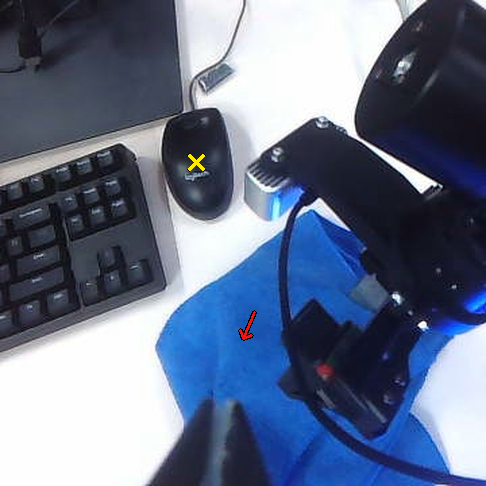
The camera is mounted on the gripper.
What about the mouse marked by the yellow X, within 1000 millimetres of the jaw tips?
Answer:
Yes
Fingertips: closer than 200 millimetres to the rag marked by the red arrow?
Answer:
No
